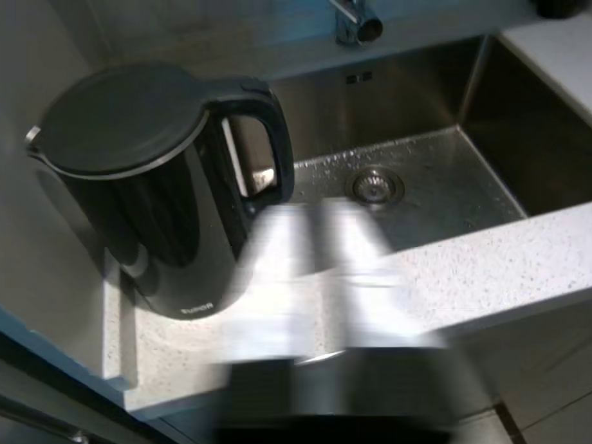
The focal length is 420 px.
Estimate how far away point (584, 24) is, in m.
0.707
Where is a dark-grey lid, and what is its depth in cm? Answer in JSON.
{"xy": [123, 118], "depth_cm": 31.0}
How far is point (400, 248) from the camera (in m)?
0.762
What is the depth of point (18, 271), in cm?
28.8
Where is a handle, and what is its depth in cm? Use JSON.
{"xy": [240, 97], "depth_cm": 32.8}
